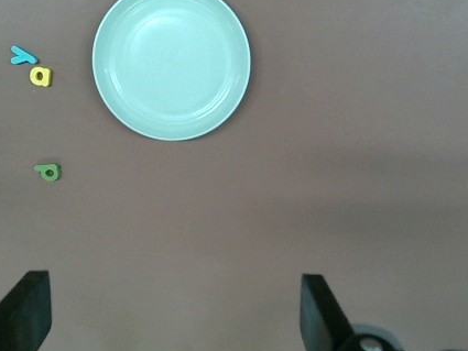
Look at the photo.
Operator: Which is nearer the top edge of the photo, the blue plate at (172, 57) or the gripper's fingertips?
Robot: the blue plate at (172, 57)
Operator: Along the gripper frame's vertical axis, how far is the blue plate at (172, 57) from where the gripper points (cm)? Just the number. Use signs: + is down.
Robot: -10.5
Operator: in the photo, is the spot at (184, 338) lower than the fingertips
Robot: yes
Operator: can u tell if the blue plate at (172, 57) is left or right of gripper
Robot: left
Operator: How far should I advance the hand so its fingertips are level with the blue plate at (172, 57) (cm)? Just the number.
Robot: 40.6
